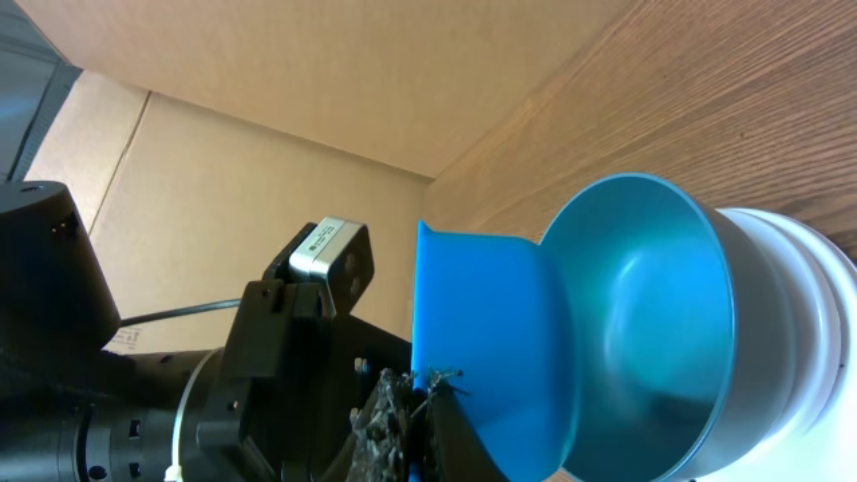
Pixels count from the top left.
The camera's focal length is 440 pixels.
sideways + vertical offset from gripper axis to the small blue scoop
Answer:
18 millimeters to the right and 2 millimeters up
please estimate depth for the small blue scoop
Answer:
118 millimeters
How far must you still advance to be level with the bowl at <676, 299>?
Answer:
151 millimeters
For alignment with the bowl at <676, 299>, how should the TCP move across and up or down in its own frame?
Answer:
151 millimeters to the right and 70 millimeters down
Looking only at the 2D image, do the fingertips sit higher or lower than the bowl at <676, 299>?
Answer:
lower
